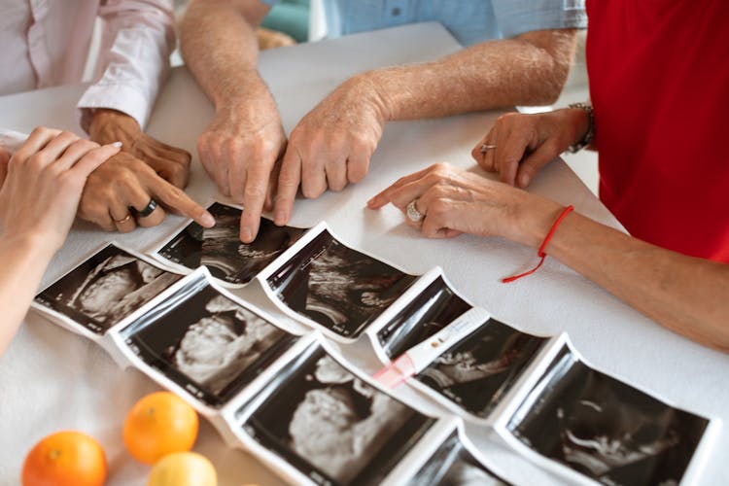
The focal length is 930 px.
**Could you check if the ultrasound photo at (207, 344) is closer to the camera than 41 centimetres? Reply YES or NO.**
NO

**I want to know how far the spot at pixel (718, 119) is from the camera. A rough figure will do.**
92 centimetres

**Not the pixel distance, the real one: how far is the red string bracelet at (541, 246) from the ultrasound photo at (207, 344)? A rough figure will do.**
33 centimetres

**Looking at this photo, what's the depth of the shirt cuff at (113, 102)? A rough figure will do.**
109 centimetres

